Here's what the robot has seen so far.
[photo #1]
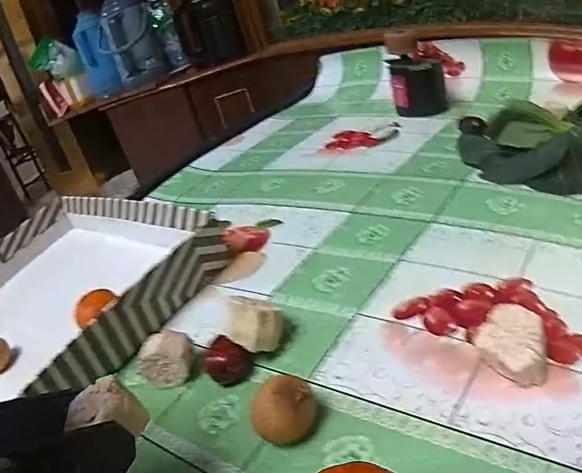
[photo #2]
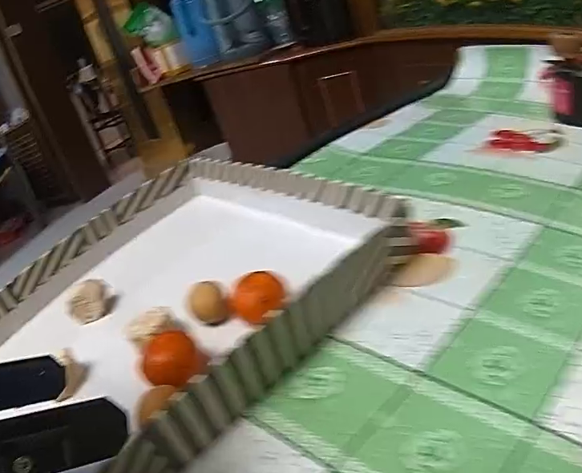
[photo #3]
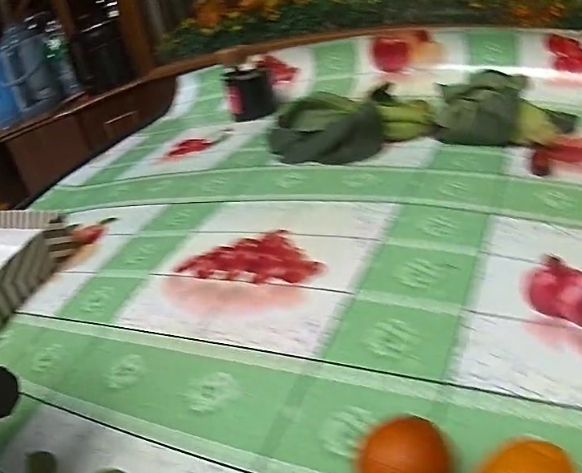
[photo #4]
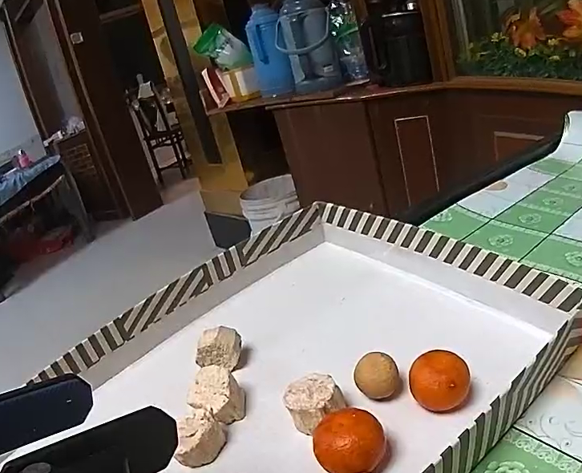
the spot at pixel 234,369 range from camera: 11.7 in
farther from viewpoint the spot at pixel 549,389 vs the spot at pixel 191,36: The spot at pixel 191,36
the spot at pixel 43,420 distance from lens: 5.8 in
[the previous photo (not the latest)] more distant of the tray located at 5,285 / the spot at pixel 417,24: The spot at pixel 417,24
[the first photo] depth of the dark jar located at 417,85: 19.1 in
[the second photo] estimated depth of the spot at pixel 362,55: 56.9 in
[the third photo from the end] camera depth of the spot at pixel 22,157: 142.2 in
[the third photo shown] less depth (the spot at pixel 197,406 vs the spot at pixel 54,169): The spot at pixel 197,406
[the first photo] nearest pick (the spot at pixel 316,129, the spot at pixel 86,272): The spot at pixel 86,272
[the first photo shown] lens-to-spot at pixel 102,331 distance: 10.1 in
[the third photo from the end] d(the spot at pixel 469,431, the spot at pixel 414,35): 52.7 in
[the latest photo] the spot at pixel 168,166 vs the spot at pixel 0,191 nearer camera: The spot at pixel 0,191
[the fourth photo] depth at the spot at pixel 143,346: 12.9 in
